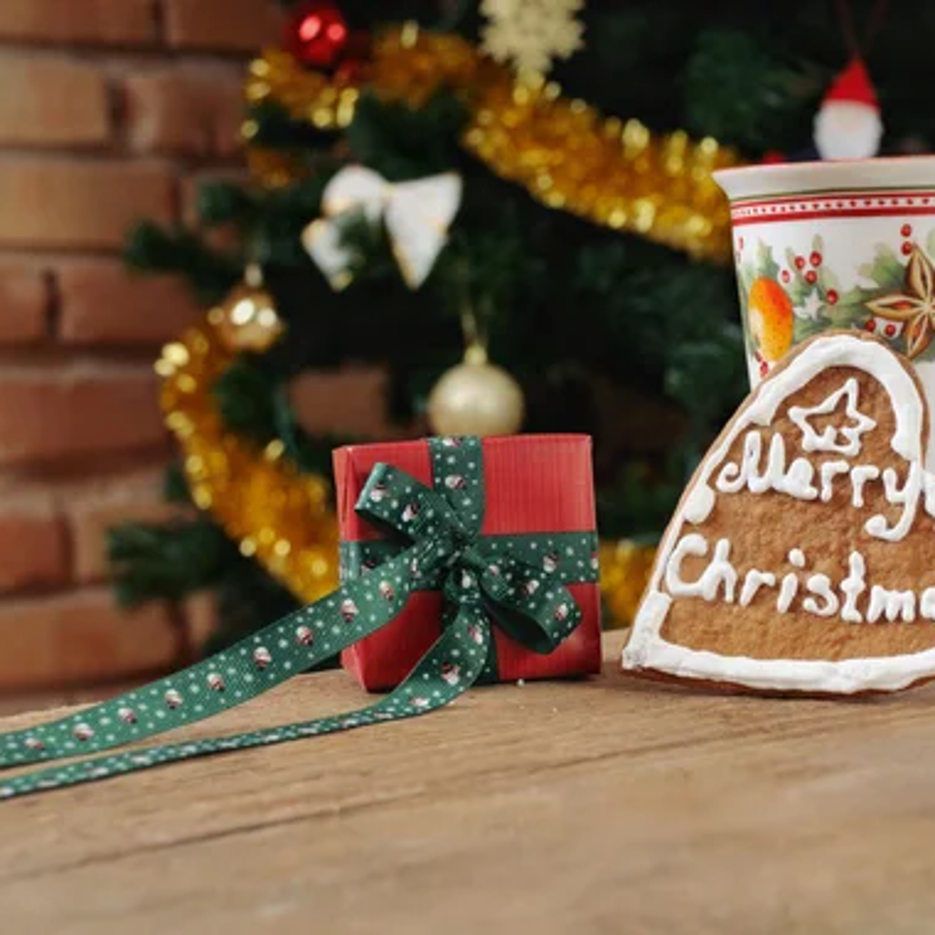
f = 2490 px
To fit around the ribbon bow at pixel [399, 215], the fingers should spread 10.2cm.
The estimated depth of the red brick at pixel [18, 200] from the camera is 179.7cm.
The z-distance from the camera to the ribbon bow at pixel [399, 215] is 157.5cm.
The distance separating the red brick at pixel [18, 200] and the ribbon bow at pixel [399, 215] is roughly 36.8cm.
